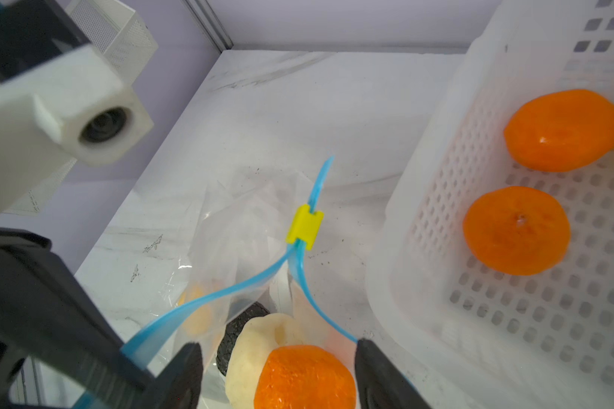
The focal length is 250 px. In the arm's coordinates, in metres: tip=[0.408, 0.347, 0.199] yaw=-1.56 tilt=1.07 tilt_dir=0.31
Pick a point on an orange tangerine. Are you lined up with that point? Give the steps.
Orange tangerine: at (305, 393)
Where the gripper would land if it went straight down: (337, 357)
Gap right in the image ≈ -0.017 m
Gap up in the image ≈ -0.017 m
Image right, in the arm's axes = (cos(yaw), sin(yaw)) = (cos(-1.56), sin(-1.56)) = (0.011, -1.000)
Image up, in the arm's axes = (-sin(yaw), cos(yaw)) = (1.000, 0.011)
Move = gap right * image right + gap up * image up = -0.017 * (0.011, -1.000) + (-0.017) * (1.000, 0.011) = (-0.017, 0.017) m
New position = tip + move = (0.408, 0.347) + (-0.017, 0.017) = (0.391, 0.364) m
Length of the move = sqrt((-0.017)^2 + 0.017^2) = 0.024 m
Lined up (within 0.02 m)? 0.024 >= 0.02, so no
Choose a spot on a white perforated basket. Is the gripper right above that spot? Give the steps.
White perforated basket: at (425, 225)
Where the gripper would land if it went straight down: (337, 357)
Gap right in the image ≈ 0.072 m
Gap up in the image ≈ 0.076 m
Image right, in the arm's axes = (cos(yaw), sin(yaw)) = (cos(-1.56), sin(-1.56)) = (0.011, -1.000)
Image up, in the arm's axes = (-sin(yaw), cos(yaw)) = (1.000, 0.011)
Move = gap right * image right + gap up * image up = 0.072 * (0.011, -1.000) + 0.076 * (1.000, 0.011) = (0.077, -0.071) m
New position = tip + move = (0.408, 0.347) + (0.077, -0.071) = (0.485, 0.276) m
Length of the move = sqrt(0.077^2 + (-0.071)^2) = 0.105 m
Lined up (within 0.02 m)? 0.105 >= 0.02, so no
